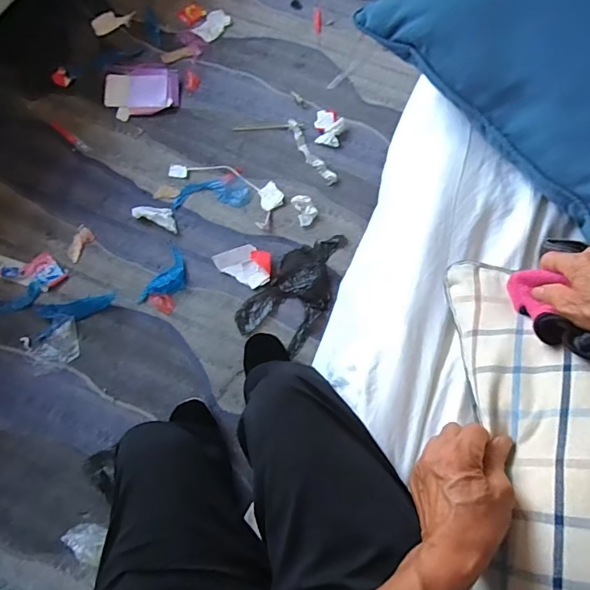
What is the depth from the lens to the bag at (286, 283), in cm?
108.5
